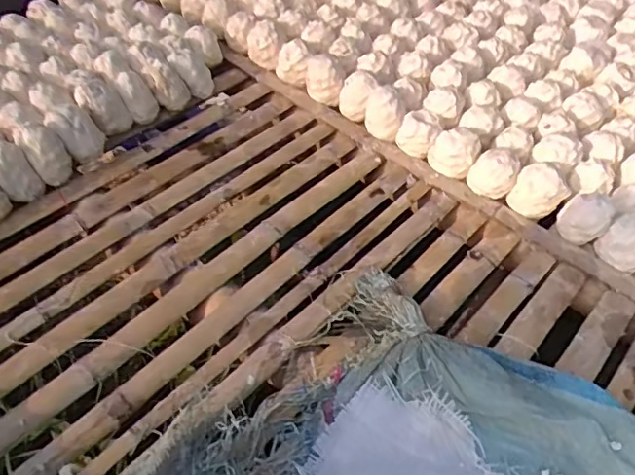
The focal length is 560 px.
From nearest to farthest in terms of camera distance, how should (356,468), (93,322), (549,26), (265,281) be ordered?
(356,468)
(93,322)
(265,281)
(549,26)

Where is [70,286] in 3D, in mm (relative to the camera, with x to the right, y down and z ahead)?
(-351, 70, 791)

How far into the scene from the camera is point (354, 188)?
3.277 ft

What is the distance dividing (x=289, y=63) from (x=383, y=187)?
12.93 inches

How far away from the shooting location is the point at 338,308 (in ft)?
2.677

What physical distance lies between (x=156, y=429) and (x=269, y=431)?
0.448 feet

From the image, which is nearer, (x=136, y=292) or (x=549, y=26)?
(x=136, y=292)

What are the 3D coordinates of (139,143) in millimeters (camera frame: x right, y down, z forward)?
(-314, -166, 983)

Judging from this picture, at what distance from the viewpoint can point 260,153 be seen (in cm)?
101.7

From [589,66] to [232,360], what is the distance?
951 mm

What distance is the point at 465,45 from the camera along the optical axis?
1191mm

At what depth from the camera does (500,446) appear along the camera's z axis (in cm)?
70.1

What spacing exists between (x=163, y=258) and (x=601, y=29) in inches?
43.97

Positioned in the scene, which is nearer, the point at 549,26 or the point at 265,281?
the point at 265,281

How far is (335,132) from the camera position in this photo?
3.530ft

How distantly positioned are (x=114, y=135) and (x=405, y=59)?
591 millimetres

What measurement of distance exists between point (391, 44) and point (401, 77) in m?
0.091

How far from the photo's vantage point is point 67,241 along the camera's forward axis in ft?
2.747

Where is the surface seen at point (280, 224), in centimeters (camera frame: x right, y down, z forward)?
(-6.2, -2.2, 92.5)

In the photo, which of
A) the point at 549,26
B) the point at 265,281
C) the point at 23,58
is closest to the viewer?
the point at 265,281

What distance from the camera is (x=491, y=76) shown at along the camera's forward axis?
3.732 ft

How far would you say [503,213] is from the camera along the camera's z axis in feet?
3.205

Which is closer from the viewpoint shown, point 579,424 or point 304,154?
point 579,424
